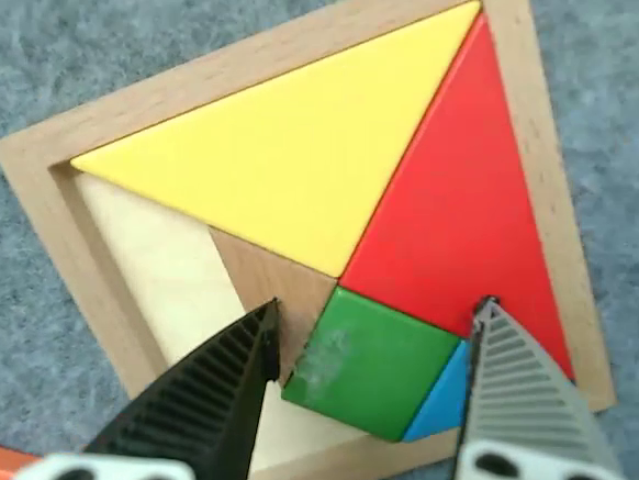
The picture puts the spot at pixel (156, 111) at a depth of 4 inches.
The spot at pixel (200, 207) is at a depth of 5 inches.
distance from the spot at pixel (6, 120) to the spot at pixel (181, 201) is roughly 2 inches
